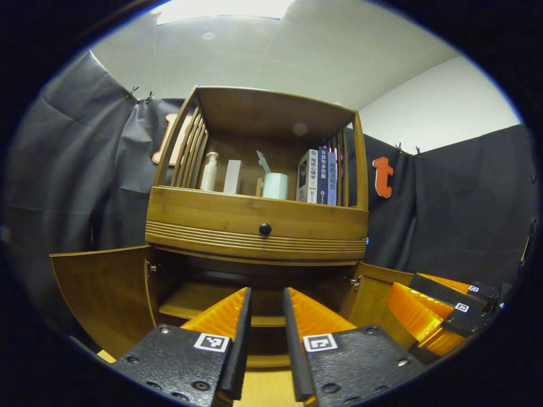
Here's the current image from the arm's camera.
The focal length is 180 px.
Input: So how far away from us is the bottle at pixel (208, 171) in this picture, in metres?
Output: Around 0.589 metres.
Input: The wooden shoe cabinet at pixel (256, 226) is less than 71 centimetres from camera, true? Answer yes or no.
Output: yes
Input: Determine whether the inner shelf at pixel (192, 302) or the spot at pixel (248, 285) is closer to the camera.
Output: Closer: the inner shelf at pixel (192, 302)
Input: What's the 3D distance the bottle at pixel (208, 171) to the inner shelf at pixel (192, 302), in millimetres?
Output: roughly 491 millimetres
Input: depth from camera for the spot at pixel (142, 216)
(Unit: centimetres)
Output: Somewhere near 62.4 centimetres.
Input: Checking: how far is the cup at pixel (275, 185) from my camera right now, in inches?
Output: Somewhere near 20.6 inches.
